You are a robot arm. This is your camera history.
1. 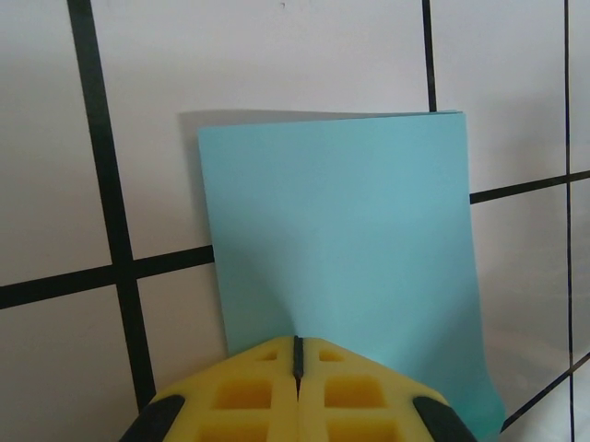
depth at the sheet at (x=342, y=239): 0.10 m
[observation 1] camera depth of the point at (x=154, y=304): 0.08 m
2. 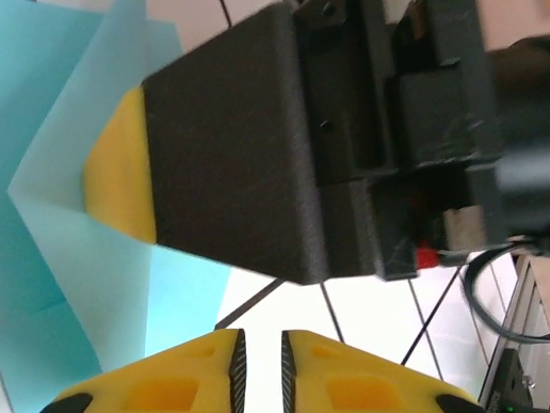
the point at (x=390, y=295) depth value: 0.29 m
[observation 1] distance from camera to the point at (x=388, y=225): 0.11 m
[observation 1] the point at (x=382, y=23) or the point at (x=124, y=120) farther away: the point at (x=382, y=23)
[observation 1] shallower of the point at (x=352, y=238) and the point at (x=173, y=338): the point at (x=173, y=338)
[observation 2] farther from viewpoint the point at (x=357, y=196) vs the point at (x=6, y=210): the point at (x=6, y=210)
